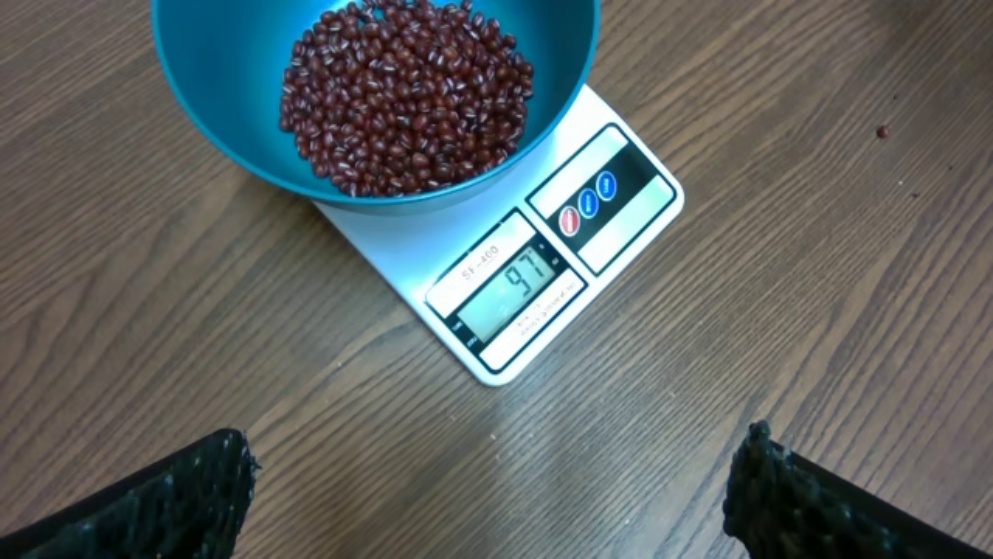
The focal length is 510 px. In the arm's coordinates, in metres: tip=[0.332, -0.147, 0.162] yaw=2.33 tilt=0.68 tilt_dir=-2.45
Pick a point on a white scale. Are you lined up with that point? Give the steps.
White scale: at (498, 263)
Where the gripper would land if lowered vertically: (478, 418)
Offset right in the image ≈ 0.009 m
Offset up in the image ≈ 0.077 m
Image right, in the arm's axes = (cos(yaw), sin(yaw)) = (cos(2.33), sin(2.33)) = (-0.688, 0.725)
Image up, in the arm's axes = (-sin(yaw), cos(yaw)) = (-0.725, -0.688)
Move = offset right · image right + offset up · image up = 0.009 · (-0.688, 0.725) + 0.077 · (-0.725, -0.688) = (-0.062, -0.046) m
Goal = tip + move = (0.332, -0.147) + (-0.062, -0.046) = (0.270, -0.193) m
Distance to move = √((-0.062)² + (-0.046)²) = 0.077 m
Lined up (within 0.02 m)? 0.077 ≥ 0.02, so no
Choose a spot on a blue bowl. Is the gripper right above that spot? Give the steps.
Blue bowl: at (225, 39)
Where the gripper would land if lowered vertically: (478, 418)
Offset right in the image ≈ -0.112 m
Offset up in the image ≈ 0.159 m
Image right, in the arm's axes = (cos(yaw), sin(yaw)) = (cos(2.33), sin(2.33)) = (-0.688, 0.725)
Image up, in the arm's axes = (-sin(yaw), cos(yaw)) = (-0.725, -0.688)
Move = offset right · image right + offset up · image up = -0.112 · (-0.688, 0.725) + 0.159 · (-0.725, -0.688) = (-0.038, -0.191) m
Goal = tip + move = (0.332, -0.147) + (-0.038, -0.191) = (0.294, -0.338) m
Distance to move = √((-0.038)² + (-0.191)²) = 0.195 m
Lined up (within 0.02 m)? 0.195 ≥ 0.02, so no
